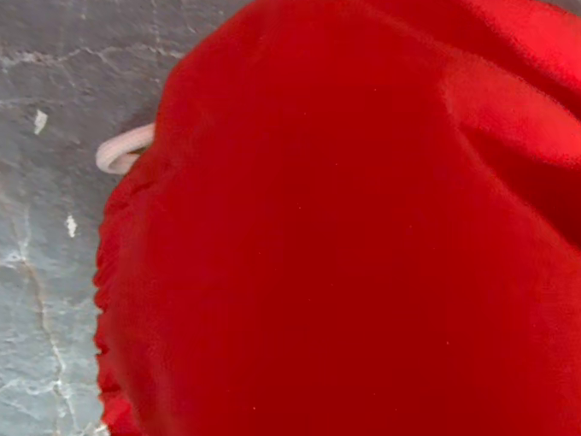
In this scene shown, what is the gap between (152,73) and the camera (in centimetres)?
18.6

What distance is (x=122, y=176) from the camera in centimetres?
18.5

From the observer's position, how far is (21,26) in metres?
0.18

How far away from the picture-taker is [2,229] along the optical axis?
18.0 centimetres

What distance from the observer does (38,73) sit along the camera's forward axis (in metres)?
0.18

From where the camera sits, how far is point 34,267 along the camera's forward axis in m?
0.18
